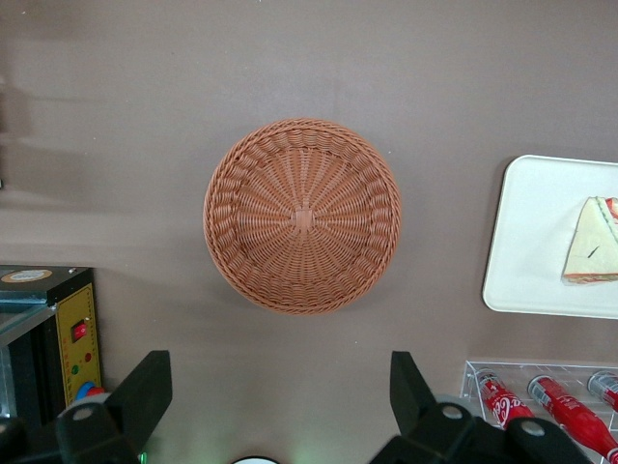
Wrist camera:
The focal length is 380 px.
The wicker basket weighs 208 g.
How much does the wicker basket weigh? The wicker basket weighs 208 g.
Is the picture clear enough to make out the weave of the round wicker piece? Yes, the image is sharp enough that the woven strands are easy to see.
How far past the fingertips, in the pointing direction, is the reddish-brown wicker basket located at (301, 215)? No need to be exact. 17 in
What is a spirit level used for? A spirit level is used to check whether a surface is perfectly horizontal or vertical.
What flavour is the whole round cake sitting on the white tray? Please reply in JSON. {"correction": "There is no whole round cake on the white tray; it holds a wedge-shaped slice, and its flavour can't be told from the photo."}
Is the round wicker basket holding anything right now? No, the wicker basket is empty.
